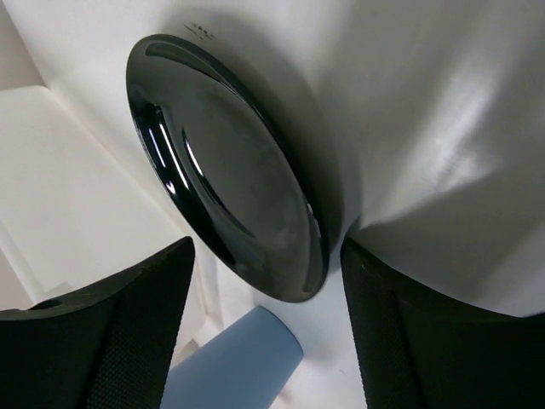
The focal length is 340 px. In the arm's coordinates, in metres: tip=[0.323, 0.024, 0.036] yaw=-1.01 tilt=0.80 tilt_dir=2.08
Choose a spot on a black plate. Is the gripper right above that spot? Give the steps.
Black plate: pixel (220, 162)
Going straight down, the gripper lands at: (289, 227)
Offset right in the picture ~ -0.051 m
Offset up in the picture ~ 0.007 m
Picture right, in the arm's axes = (cos(yaw), sin(yaw)) = (cos(-1.01), sin(-1.01)) = (0.532, -0.847)
Picture up, in the arm's axes = (-sin(yaw), cos(yaw)) = (0.847, 0.532)
Move = offset right * picture right + offset up * picture up = -0.051 * (0.532, -0.847) + 0.007 * (0.847, 0.532) = (-0.021, 0.047) m
Goal = tip + move = (0.323, 0.024) + (-0.021, 0.047) = (0.302, 0.071) m
Distance to move = sqrt((-0.021)**2 + 0.047**2) = 0.051 m
Lined up (within 0.02 m)? 0.051 >= 0.02, so no
